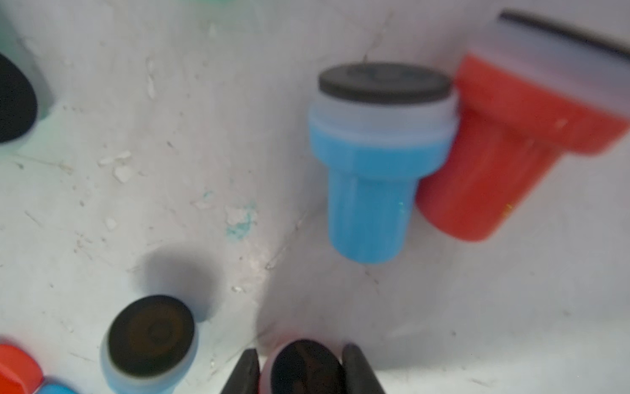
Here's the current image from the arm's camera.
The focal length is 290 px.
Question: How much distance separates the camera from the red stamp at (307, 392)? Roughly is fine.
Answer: Close to 0.08 m.

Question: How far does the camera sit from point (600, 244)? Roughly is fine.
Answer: I'd say 0.07 m.

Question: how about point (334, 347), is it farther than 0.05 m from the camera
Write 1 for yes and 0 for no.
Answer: 1

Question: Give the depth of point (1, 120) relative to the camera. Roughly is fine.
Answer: Maybe 0.06 m.

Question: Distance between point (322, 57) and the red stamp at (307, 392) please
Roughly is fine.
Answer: Straight line: 0.08 m.

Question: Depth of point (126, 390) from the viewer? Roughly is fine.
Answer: Close to 0.08 m.

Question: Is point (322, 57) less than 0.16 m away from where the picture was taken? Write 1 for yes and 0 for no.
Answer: 1

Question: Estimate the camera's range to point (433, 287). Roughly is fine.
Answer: Its depth is about 0.08 m.

